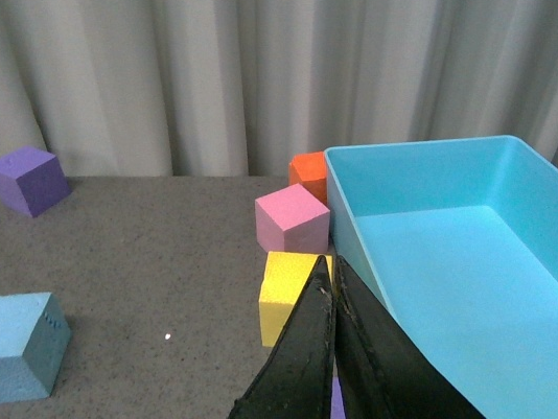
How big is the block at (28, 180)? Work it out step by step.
True span ~ 8.4 cm
Edges: (0, 197), (58, 164)
Span in pixels = sqrt((58 - 0)**2 + (197 - 164)**2) = 67 px
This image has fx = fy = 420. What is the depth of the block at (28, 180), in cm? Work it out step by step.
Depth = focal length * true span / span in pixels = 420 * 8.4 / 67 = 52.7 cm
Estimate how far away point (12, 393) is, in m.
0.324
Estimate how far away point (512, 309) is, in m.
0.404
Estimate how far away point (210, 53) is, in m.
0.517
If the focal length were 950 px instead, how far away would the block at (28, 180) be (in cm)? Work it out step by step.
Depth = focal length * true span / span in pixels = 950 * 8.4 / 67 = 119.1 cm
